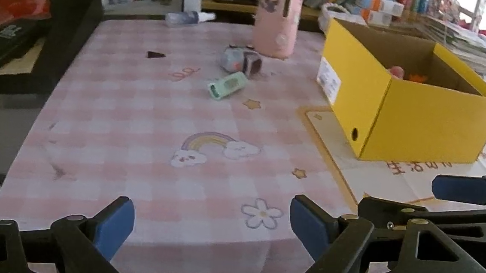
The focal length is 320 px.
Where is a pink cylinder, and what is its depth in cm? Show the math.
Location: (279, 16)
Opposite edges: (256, 10), (300, 18)
Apparent span = √((300 - 256)² + (18 - 10)²) = 45 px
Actual span ≈ 8.5 cm
Depth = focal length × actual span / apparent span = 320 × 8.5 / 45 = 60.4 cm
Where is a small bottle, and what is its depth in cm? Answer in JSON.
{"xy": [189, 17], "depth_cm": 70.0}
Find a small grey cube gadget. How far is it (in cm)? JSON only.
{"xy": [241, 60], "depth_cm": 51.6}
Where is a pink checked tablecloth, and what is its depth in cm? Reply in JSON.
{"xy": [144, 137], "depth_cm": 38.0}
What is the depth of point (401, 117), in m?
0.341
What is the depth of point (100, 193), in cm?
30.2
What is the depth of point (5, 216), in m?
0.257
